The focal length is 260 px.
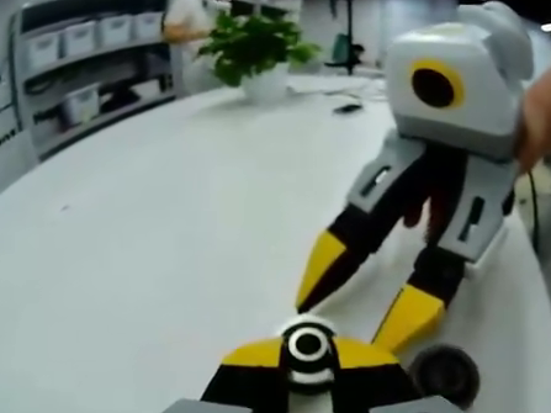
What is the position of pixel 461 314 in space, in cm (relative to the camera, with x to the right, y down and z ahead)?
(12.3, 7.3, 13.2)

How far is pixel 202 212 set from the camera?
264 millimetres

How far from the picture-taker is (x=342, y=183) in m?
0.294

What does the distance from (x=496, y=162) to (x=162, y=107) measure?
3.743 feet

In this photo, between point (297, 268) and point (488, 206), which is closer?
point (488, 206)

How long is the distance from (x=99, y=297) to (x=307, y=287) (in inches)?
6.72

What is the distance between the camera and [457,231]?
0.334 feet

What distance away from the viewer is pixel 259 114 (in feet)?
2.104

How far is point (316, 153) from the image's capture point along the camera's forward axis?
1.230 ft

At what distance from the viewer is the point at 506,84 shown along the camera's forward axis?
0.078 meters

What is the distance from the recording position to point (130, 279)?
0.190 m

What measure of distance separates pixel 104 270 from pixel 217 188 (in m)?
0.161

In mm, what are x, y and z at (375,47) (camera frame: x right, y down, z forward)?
(1843, -3140, 4164)

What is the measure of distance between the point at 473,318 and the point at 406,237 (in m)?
0.094

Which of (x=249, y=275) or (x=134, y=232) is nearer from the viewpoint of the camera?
(x=249, y=275)

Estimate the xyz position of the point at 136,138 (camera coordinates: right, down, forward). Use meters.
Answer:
(-0.357, -0.173, 0.586)

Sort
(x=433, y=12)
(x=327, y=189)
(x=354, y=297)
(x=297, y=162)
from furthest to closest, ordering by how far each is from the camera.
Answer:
(x=433, y=12), (x=297, y=162), (x=327, y=189), (x=354, y=297)

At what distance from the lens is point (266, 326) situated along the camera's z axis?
14.9 cm

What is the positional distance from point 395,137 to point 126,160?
0.472 m

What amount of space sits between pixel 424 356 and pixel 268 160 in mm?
312

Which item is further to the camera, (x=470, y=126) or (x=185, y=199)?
(x=185, y=199)

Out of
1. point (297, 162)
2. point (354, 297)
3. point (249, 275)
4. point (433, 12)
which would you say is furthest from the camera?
point (433, 12)

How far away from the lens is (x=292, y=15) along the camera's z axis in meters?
3.710
